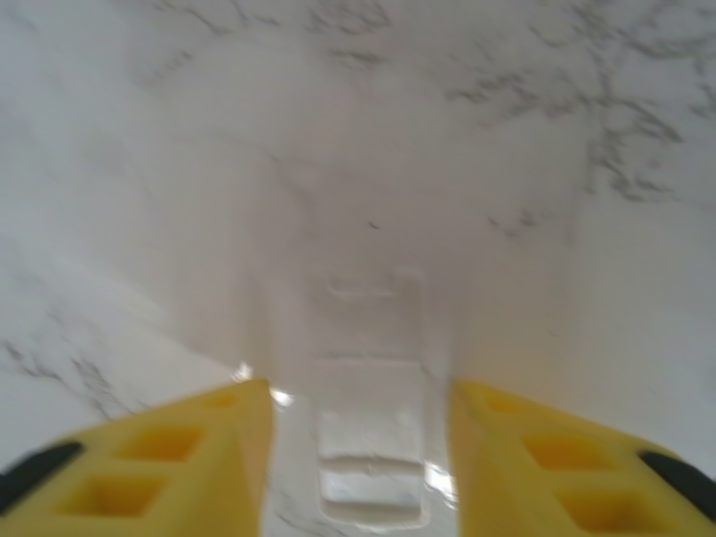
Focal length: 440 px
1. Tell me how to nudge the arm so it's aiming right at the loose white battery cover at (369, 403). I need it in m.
0.002 right, 0.001 down
